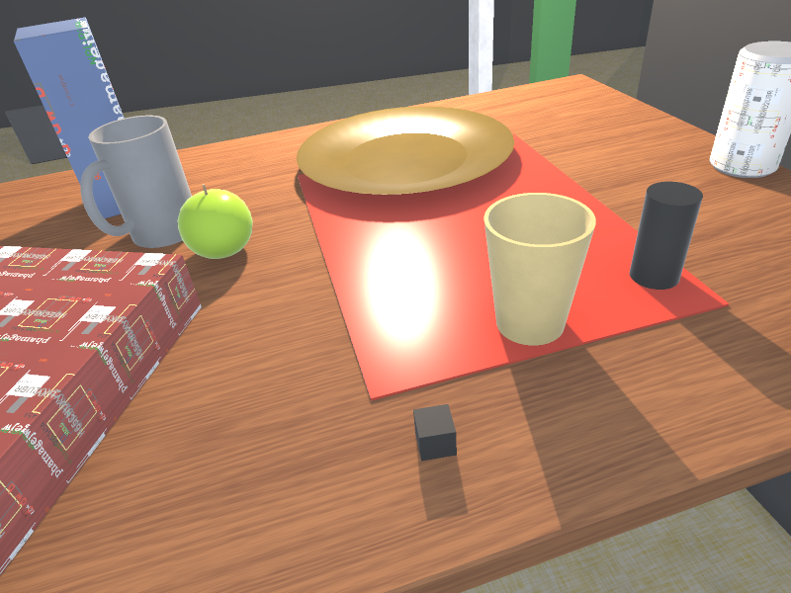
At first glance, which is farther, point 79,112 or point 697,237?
point 79,112

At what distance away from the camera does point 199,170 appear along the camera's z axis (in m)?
0.729

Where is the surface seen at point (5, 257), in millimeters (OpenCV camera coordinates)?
(-332, -33, 476)

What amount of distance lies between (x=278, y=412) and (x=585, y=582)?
0.701m

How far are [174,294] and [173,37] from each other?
2.766 m

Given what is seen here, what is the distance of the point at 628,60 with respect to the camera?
114.47 inches

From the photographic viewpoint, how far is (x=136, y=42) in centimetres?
272.6

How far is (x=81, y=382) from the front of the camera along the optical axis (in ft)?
1.175

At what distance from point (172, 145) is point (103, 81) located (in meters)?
0.106

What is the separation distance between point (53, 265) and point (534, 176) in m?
0.483

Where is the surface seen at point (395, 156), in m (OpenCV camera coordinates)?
(0.001, -0.174, 0.697)

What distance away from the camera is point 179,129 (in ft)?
8.632

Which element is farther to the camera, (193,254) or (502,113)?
(502,113)

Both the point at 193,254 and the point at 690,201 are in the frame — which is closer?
the point at 690,201

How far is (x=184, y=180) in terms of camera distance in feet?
1.890

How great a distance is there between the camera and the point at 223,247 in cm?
52.4

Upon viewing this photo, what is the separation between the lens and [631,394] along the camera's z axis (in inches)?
14.71
